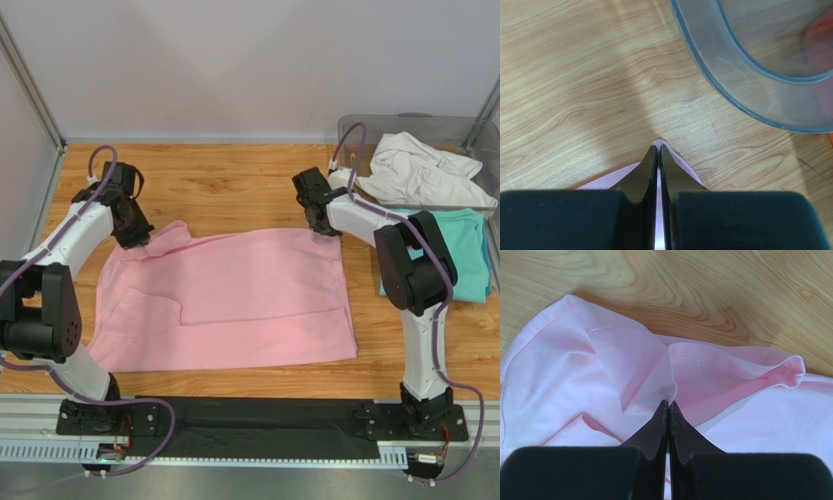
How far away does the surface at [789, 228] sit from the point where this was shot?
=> About 3.1 centimeters.
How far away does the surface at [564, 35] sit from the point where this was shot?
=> About 13.4 centimeters.
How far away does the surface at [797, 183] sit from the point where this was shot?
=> About 17.2 centimeters.
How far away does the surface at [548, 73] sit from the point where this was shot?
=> About 13.6 centimeters.
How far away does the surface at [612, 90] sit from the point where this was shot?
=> About 14.3 centimeters.
